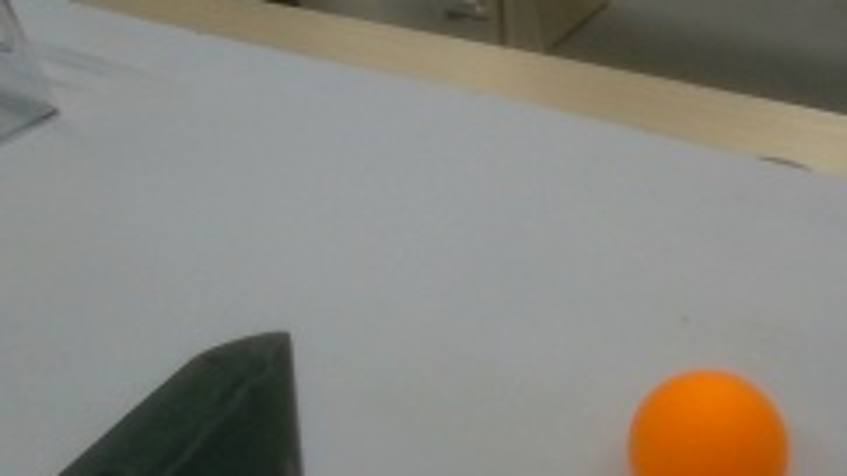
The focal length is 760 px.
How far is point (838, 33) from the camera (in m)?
2.050
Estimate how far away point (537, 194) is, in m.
0.323
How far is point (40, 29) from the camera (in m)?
0.472
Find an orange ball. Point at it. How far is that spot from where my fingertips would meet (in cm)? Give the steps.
Where the fingertips would meet: pixel (576, 366), depth ~ 11.2 cm
Orange ball: pixel (712, 449), depth ~ 18.4 cm
Forward = object depth - fingertip depth = 18.4 - 11.2 = 7.2 cm
Right of the fingertips ~ 3.8 cm
Down from the fingertips ~ 2.4 cm
Total distance = sqrt(forward**2 + right**2 + down**2) = sqrt(7.2**2 + 3.8**2 + 2.4**2) = 8.5 cm
